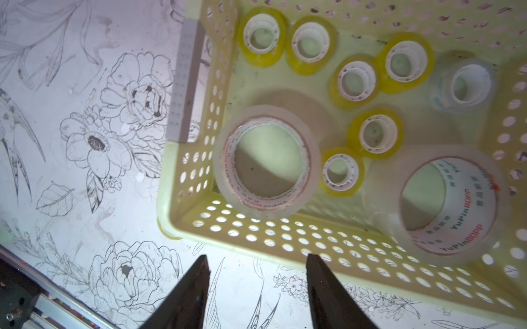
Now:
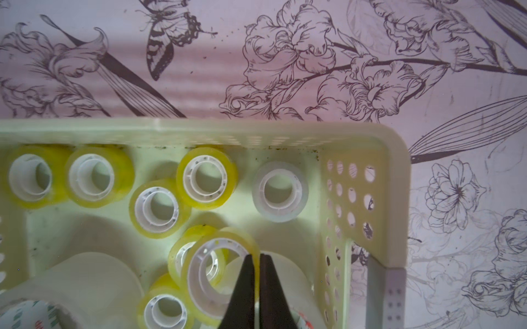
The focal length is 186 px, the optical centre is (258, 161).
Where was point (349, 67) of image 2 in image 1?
out of view
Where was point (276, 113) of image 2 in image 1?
hidden
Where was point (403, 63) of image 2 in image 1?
out of view
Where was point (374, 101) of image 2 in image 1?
out of view
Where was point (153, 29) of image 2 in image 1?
out of view
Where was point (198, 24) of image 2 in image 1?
out of view
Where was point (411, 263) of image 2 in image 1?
out of view
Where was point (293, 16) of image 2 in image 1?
out of view
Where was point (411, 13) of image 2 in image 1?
out of view
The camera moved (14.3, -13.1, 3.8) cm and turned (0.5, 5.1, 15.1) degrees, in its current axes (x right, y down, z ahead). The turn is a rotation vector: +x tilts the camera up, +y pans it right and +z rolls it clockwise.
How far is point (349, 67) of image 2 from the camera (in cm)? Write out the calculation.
Match in image 1: out of view, so can't triangulate
Depth by eye ≈ 16.7 cm
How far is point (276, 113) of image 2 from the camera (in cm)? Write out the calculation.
Match in image 1: hidden, so can't triangulate
Depth by eye ≈ 16.9 cm
